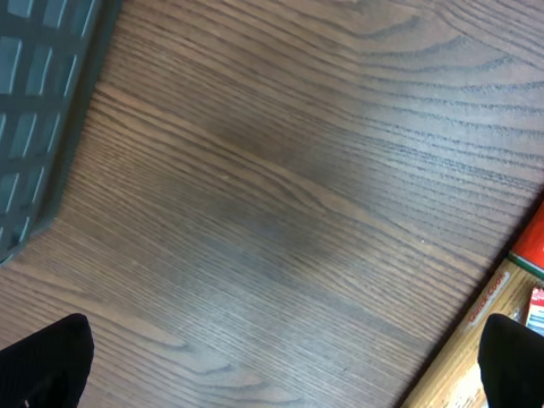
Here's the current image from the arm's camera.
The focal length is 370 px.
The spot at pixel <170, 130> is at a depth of 0.267 m.
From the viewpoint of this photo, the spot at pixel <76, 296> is 0.308 m away.
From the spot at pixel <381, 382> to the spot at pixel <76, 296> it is 0.256 m.
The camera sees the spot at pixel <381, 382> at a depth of 0.279 m.
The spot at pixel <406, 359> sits 0.272 m from the camera.
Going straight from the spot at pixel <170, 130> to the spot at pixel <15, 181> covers 0.100 m.
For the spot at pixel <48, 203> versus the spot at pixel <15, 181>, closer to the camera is the spot at pixel <15, 181>.
